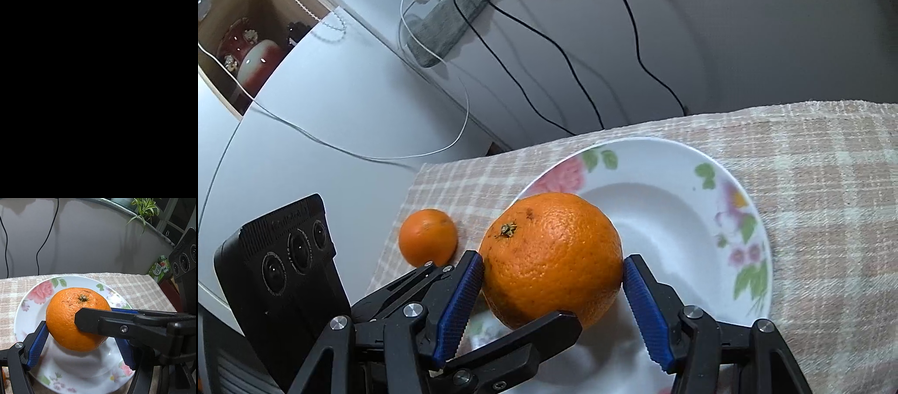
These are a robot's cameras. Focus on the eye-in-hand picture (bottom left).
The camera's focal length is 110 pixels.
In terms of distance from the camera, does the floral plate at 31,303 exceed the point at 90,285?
no
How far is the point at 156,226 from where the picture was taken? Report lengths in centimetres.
about 151.6 cm
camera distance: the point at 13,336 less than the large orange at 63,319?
no
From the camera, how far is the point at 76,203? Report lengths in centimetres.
about 25.7 cm
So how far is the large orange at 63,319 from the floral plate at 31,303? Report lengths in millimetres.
about 67 mm
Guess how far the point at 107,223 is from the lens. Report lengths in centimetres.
about 36.4 cm
